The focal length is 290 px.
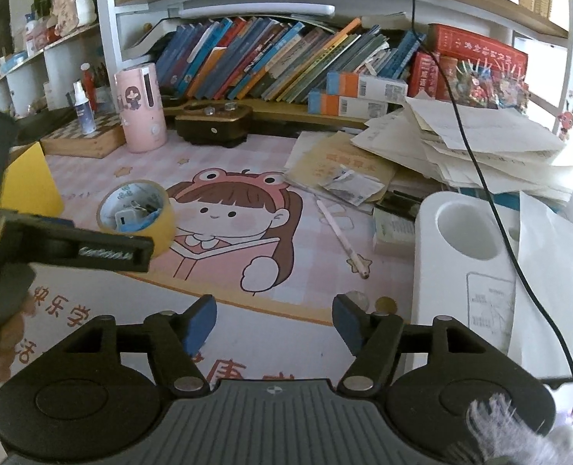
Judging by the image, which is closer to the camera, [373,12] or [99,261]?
[99,261]

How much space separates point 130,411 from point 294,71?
597mm

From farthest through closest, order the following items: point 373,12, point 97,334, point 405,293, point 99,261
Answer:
point 373,12, point 405,293, point 99,261, point 97,334

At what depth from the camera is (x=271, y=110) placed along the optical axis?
0.526m

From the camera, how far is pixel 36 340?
7.45 inches

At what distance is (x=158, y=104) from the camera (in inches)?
18.01

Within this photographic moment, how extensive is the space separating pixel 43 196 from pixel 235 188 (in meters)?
0.286

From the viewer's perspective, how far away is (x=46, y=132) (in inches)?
21.65

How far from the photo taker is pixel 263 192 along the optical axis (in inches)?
14.73

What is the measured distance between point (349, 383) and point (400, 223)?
28.2 centimetres

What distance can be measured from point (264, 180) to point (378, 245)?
0.186m

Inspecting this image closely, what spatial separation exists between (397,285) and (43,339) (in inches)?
13.84

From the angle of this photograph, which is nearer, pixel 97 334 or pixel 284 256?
pixel 97 334

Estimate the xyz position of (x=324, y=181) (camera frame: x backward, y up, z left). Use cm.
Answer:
(-38.0, 6.9, -5.1)

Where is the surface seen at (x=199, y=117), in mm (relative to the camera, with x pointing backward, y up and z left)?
(-467, 206, 153)

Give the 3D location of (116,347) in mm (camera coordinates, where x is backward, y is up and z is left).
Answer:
(-63, -31, 45)

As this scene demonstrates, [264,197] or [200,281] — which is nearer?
[200,281]

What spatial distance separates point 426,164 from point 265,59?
15.15 inches

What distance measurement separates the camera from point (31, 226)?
0.310 feet

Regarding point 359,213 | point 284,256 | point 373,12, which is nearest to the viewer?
point 284,256

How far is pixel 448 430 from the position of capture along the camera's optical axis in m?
0.038

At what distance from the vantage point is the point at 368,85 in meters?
0.446

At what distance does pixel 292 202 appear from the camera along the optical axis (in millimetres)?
355
